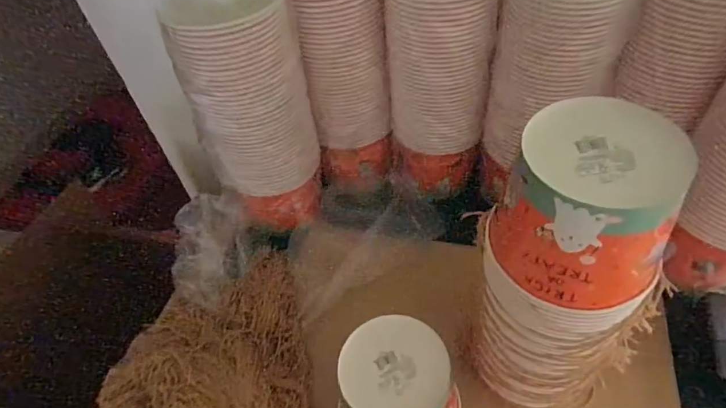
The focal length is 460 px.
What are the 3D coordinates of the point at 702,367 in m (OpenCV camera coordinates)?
(0.460, 0.222, 0.610)

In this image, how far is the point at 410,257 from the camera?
0.773 m

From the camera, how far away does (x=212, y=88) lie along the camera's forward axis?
2.036 ft

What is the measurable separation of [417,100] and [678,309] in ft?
1.588

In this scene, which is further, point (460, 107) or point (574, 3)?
point (460, 107)

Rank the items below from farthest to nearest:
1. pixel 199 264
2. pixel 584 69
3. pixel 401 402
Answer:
pixel 199 264
pixel 584 69
pixel 401 402

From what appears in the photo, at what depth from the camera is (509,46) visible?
24.18 inches

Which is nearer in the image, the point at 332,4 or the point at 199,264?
the point at 332,4

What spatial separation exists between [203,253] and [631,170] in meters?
0.645

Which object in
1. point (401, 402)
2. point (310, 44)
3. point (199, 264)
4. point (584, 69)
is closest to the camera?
point (401, 402)

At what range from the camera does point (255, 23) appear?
1.946 ft

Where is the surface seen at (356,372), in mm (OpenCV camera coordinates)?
(-8, 193, 520)

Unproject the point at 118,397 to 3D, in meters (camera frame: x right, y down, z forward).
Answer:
(-0.357, 0.283, 0.673)

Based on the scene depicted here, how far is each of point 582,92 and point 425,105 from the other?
21.8 centimetres

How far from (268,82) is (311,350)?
396mm

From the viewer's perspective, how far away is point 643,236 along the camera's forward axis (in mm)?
353

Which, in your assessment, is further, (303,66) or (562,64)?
(303,66)

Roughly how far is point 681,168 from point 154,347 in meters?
0.697

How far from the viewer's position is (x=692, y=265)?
638 millimetres

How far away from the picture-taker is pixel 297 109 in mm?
703

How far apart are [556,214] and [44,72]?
657mm

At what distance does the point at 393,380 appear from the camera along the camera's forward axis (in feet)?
1.700

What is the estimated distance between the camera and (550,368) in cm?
51.4
